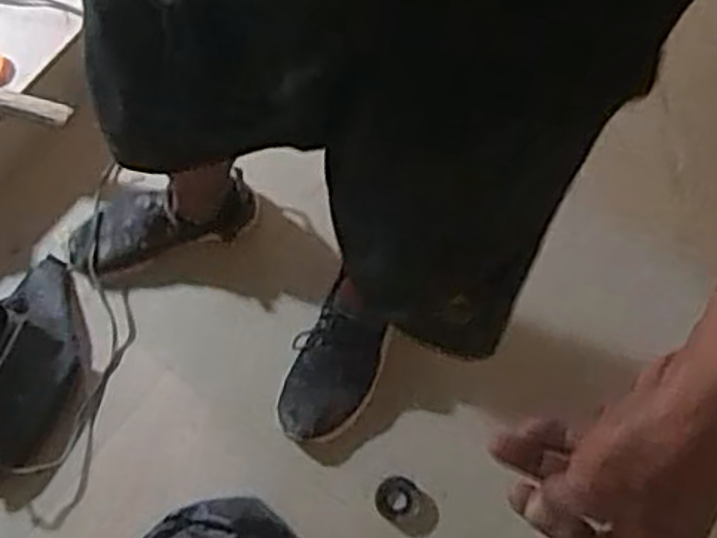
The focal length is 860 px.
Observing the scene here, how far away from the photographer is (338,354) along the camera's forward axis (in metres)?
1.17

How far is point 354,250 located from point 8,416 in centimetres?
59.6

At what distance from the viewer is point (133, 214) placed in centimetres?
122.0

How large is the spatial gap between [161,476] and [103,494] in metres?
0.08

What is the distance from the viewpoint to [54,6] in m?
1.26

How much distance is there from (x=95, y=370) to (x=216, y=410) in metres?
0.18

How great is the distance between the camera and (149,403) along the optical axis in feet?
3.93

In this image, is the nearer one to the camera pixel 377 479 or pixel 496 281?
pixel 496 281

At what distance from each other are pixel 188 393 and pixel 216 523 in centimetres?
19.4

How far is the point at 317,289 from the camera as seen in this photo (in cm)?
127.9

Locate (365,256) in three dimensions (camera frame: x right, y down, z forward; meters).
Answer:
(0.003, -0.010, 0.766)

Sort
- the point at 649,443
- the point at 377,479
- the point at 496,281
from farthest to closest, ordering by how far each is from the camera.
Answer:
the point at 377,479 → the point at 496,281 → the point at 649,443

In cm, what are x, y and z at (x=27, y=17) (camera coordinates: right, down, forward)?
(-49.2, -37.3, 124.7)

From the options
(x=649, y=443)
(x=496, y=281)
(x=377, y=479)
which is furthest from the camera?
(x=377, y=479)

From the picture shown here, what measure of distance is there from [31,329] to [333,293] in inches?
16.64

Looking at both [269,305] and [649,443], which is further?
[269,305]

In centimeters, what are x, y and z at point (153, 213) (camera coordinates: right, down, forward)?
(-29.1, -7.8, 120.1)

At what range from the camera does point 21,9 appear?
49.23 inches

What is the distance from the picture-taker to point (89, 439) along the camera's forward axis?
1162 mm

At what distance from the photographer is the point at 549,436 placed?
0.51 meters

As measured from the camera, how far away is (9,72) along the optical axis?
1223mm

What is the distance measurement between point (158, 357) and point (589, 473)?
2.952ft

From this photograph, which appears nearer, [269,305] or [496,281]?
[496,281]
